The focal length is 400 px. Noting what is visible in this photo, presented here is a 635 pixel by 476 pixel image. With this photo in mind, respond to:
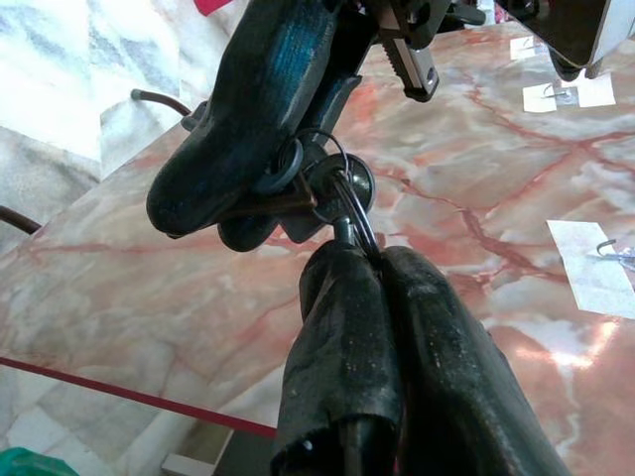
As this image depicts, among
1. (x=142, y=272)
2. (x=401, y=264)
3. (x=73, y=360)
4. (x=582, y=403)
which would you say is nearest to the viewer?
(x=401, y=264)

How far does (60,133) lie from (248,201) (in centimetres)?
90.8

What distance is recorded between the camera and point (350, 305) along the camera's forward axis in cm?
6.8

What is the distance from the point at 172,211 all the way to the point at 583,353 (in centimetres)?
24.1

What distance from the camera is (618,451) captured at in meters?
0.185

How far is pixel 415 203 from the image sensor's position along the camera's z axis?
37.7 centimetres

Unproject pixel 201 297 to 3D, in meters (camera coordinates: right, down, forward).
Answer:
(-0.101, 0.059, 0.347)

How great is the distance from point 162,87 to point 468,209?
948 mm

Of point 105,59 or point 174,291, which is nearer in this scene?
point 174,291

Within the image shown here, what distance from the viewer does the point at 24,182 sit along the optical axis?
77.1 cm

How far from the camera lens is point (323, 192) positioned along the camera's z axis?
0.107 meters

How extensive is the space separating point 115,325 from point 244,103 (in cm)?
31.4

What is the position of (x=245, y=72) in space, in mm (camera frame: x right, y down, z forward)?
(-19, -42, 104)

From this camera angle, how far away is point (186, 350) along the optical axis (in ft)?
0.996

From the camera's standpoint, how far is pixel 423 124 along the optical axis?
1.664 ft

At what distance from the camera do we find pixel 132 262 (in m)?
0.422

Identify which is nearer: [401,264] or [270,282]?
[401,264]

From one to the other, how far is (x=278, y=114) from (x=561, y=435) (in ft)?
0.688

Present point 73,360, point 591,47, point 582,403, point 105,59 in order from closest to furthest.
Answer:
point 591,47, point 582,403, point 73,360, point 105,59

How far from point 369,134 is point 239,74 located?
435 millimetres

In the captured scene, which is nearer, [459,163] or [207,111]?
[207,111]

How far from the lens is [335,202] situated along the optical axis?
0.107 meters

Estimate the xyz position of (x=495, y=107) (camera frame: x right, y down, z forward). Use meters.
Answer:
(0.226, -0.155, 0.495)
